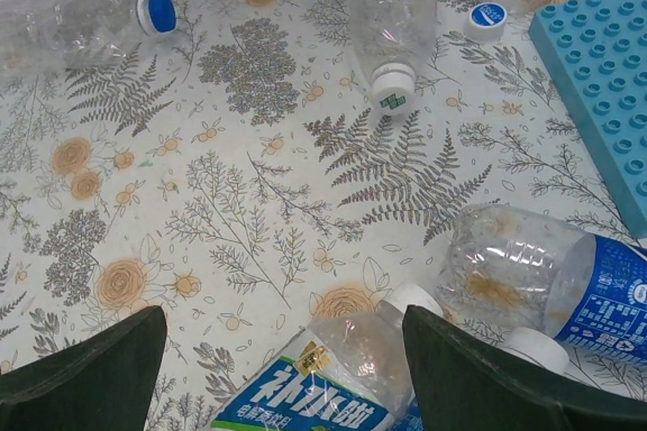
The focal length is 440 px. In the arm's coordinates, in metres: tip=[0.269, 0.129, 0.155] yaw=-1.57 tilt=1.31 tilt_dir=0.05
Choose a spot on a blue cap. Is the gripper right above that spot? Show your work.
Blue cap: pixel (161, 8)
Going straight down, the gripper lands at: (314, 363)
Gap right in the picture ~ -0.132 m
Gap up in the picture ~ 0.323 m
Picture right, in the arm's axes = (cos(yaw), sin(yaw)) = (cos(-1.57), sin(-1.57)) = (0.001, -1.000)
Picture up, in the arm's axes = (-sin(yaw), cos(yaw)) = (1.000, 0.001)
Move = gap right * picture right + gap up * picture up = -0.132 * (0.001, -1.000) + 0.323 * (1.000, 0.001) = (0.323, 0.132) m
Target = tip + move = (0.269, 0.129) + (0.323, 0.132) = (0.592, 0.261) m
Length of the move = sqrt(0.323**2 + 0.132**2) = 0.349 m
Lined up (within 0.02 m)? 0.349 >= 0.02, so no
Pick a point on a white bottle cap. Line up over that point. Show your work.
White bottle cap: pixel (488, 16)
Going straight down, the gripper lands at: (314, 363)
Gap right in the picture ~ 0.140 m
Gap up in the picture ~ 0.276 m
Picture right, in the arm's axes = (cos(yaw), sin(yaw)) = (cos(-1.57), sin(-1.57)) = (0.001, -1.000)
Picture up, in the arm's axes = (-sin(yaw), cos(yaw)) = (1.000, 0.001)
Move = gap right * picture right + gap up * picture up = 0.140 * (0.001, -1.000) + 0.276 * (1.000, 0.001) = (0.276, -0.140) m
Target = tip + move = (0.269, 0.129) + (0.276, -0.140) = (0.545, -0.011) m
Length of the move = sqrt(0.276**2 + (-0.140)**2) = 0.309 m
Already lined up (within 0.02 m)? 0.309 >= 0.02, so no
